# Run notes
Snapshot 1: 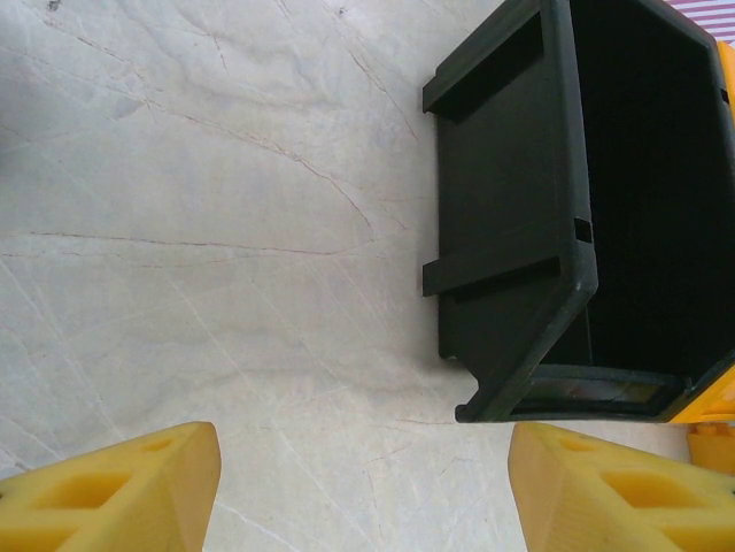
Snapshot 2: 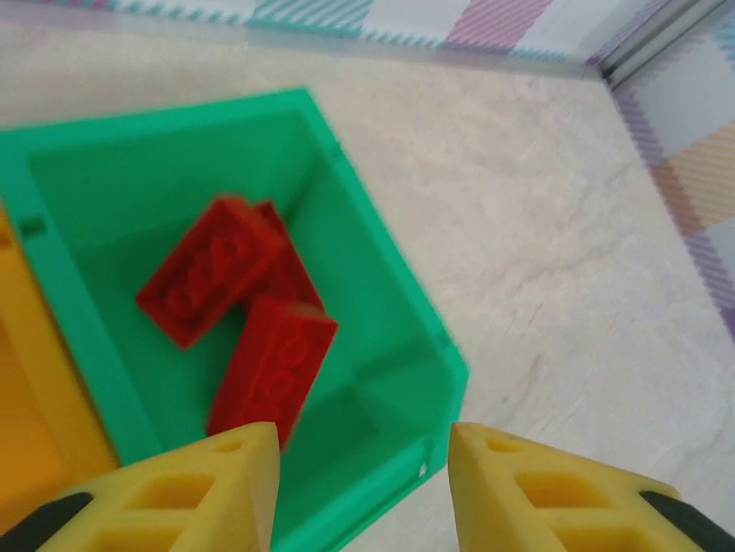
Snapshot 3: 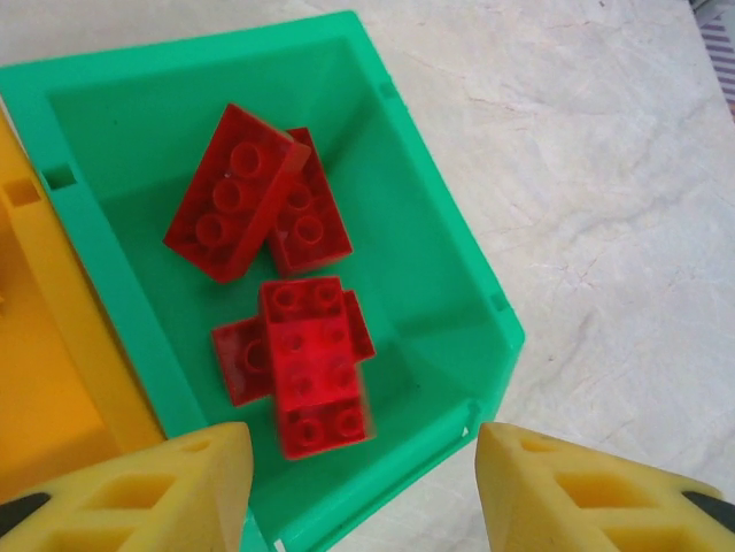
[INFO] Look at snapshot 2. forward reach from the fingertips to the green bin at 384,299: 10.1 cm
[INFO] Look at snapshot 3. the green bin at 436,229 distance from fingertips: 9.7 cm
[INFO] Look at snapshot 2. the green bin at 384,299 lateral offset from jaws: 0.9 cm to the right
